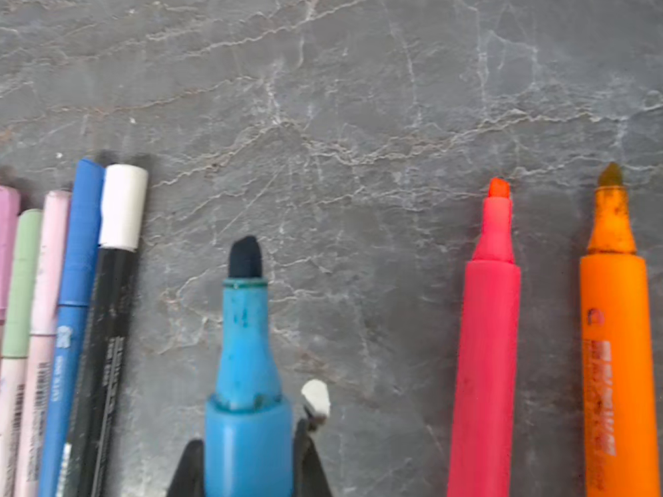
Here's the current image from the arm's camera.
camera to the spot at x=450, y=303 distance pls -> Looks like 16.0 cm.
Camera-to-red-pink marker at x=484, y=379 range? -> It's 14.2 cm away.
Report the depth difference of the orange marker at x=620, y=379 with respect to the blue marker at x=245, y=352. -> Roughly 6.5 cm.
depth from camera for the spot at x=562, y=360 -> Approximately 15.4 cm.
the depth at the spot at x=14, y=26? -> Looks like 20.6 cm.
How much distance lies between the blue marker at x=245, y=352 and the red-pink marker at x=484, y=379, point to point? -> Estimated: 9.0 cm.
Quick one: depth of the spot at x=442, y=186? -> Roughly 16.5 cm from the viewpoint.
